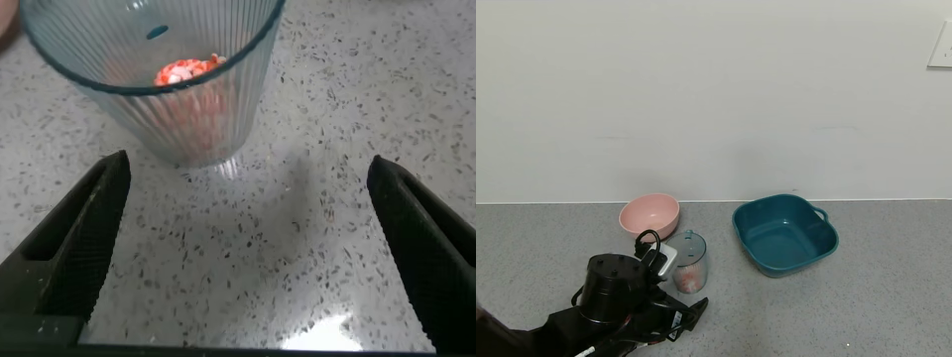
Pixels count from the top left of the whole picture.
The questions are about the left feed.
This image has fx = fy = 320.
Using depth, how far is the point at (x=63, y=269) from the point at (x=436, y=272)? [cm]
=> 9.3 cm
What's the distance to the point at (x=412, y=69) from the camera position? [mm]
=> 206 mm
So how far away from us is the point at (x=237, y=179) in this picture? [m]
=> 0.191 m
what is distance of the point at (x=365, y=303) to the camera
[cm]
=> 17.5 cm
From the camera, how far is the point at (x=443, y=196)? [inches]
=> 7.4 in
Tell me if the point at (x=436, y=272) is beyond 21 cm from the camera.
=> no
